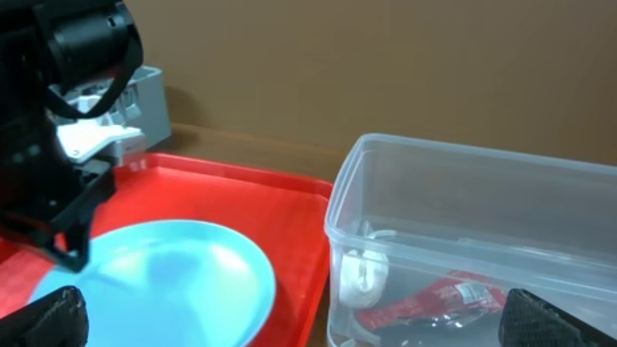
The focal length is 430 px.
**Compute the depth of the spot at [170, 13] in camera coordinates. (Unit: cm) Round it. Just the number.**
63

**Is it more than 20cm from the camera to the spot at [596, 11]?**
Yes

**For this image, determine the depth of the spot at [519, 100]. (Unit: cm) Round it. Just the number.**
54

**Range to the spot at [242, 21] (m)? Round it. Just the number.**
0.60

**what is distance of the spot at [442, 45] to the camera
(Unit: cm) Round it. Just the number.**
54

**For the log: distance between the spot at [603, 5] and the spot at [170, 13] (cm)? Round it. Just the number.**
56

